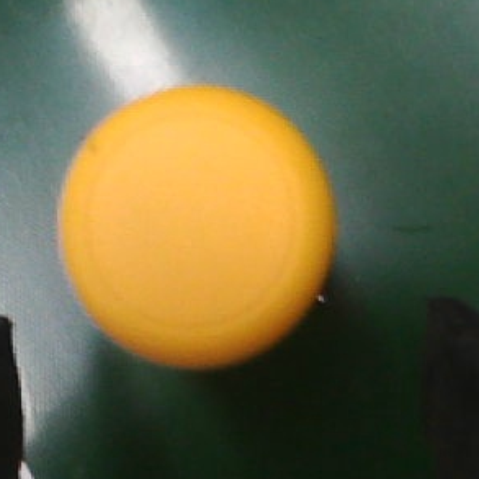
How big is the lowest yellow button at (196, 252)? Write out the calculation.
Physical size ≈ 2.4 cm
Edges: (196, 87), (196, 367)
Size in pixels = 367 - 87 = 280 px
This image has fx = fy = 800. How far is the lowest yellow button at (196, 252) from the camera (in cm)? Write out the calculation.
Depth = focal length × physical size / size in pixels = 800 × 2.4 / 280 = 6.9 cm
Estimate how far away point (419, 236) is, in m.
0.178
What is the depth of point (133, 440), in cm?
17.5
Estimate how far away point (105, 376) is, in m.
0.178
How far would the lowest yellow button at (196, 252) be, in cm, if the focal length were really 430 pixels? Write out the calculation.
Depth = focal length × physical size / size in pixels = 430 × 2.4 / 280 = 3.7 cm
